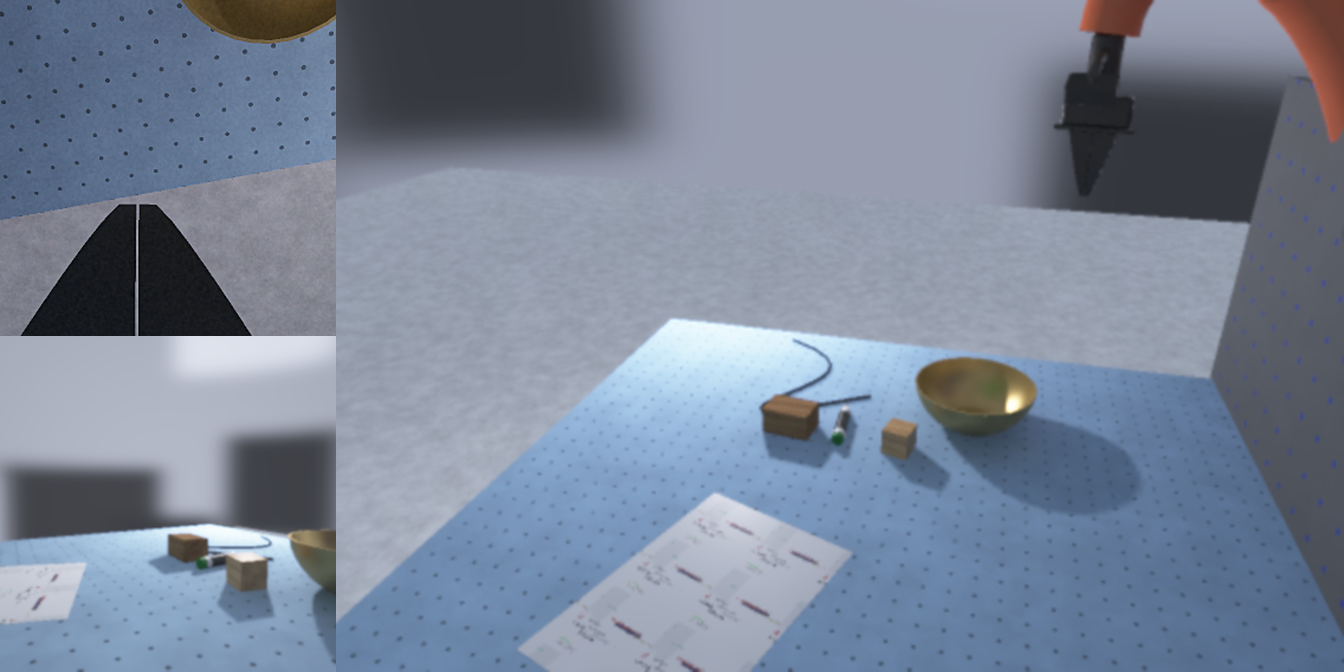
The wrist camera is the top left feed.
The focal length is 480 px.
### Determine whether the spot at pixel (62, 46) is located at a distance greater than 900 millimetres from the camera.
No

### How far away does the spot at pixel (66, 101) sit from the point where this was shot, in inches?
20 inches from the camera.

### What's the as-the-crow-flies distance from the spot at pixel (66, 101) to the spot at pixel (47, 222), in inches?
They're about 41 inches apart.

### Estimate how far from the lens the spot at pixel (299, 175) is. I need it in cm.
Estimated at 144 centimetres.

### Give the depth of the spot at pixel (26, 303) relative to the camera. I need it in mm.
Its depth is about 1619 millimetres.

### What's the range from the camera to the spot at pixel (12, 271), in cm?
Its depth is about 156 centimetres.

